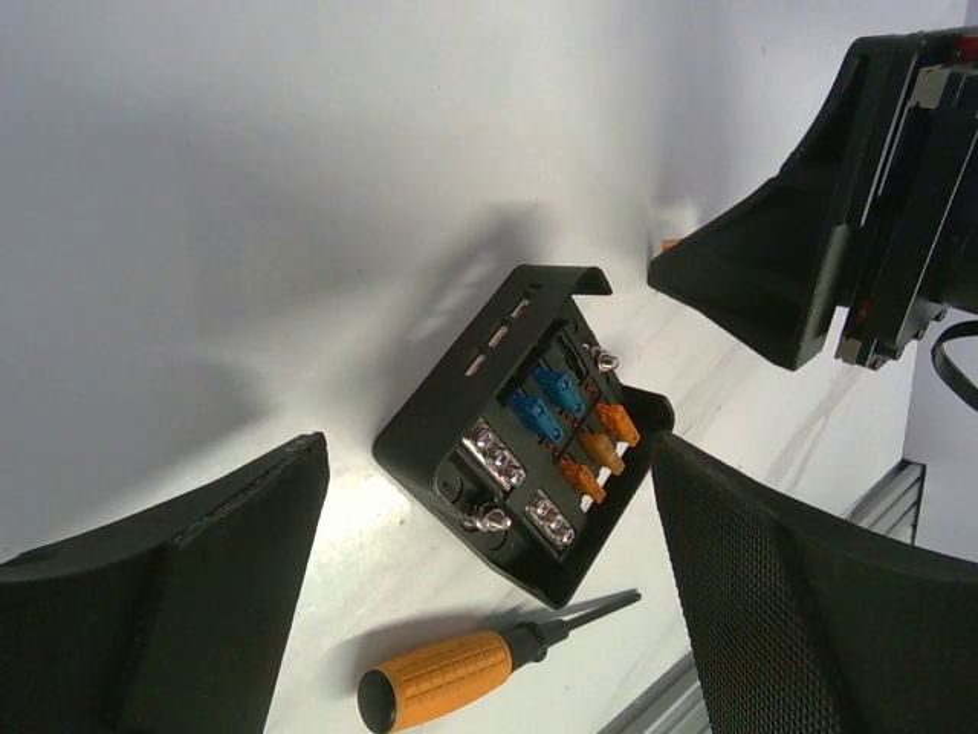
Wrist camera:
In the left-right direction, the small orange fuse at <616, 419> is displaced from the claw by 5.1 cm to the right.
The Euclidean distance from the gripper fingertips to the small blue fuse at <555, 383> is 4.6 cm.
The approach-axis offset between the TCP and the small orange fuse at <616, 419> is 3.8 cm.
